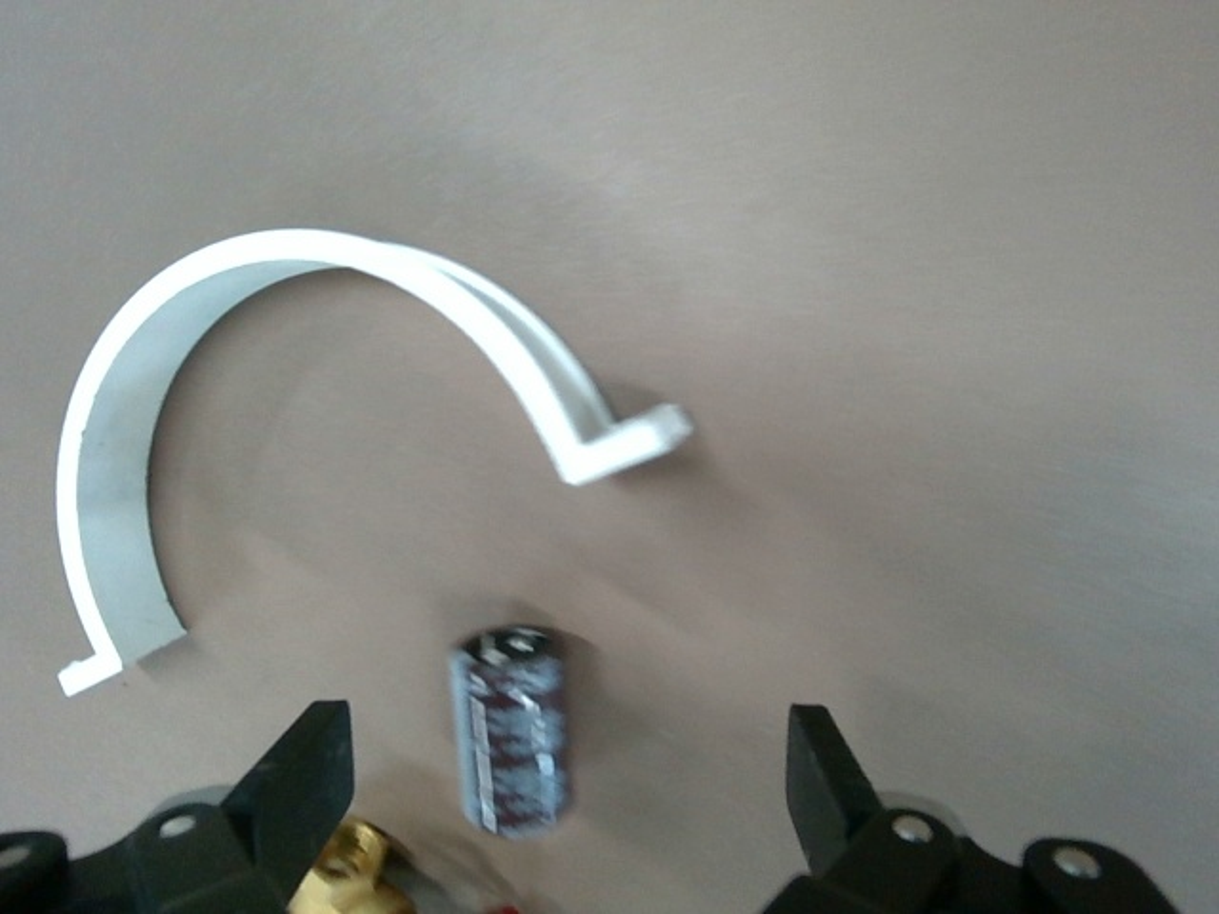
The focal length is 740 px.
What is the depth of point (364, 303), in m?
0.201
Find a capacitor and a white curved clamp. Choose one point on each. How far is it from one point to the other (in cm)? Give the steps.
Capacitor: at (513, 735), depth ≈ 18.7 cm
White curved clamp: at (120, 442), depth ≈ 21.3 cm
Difference in the image plane ≈ 14.0 cm
Depth difference = 21.3 − 18.7 = 2.6 cm
Straight-line distance = √(difference in the image plane² + depth difference²) = √(14.0² + 2.6²) = 14.2 cm
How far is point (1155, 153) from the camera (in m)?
0.155
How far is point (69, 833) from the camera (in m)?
0.264
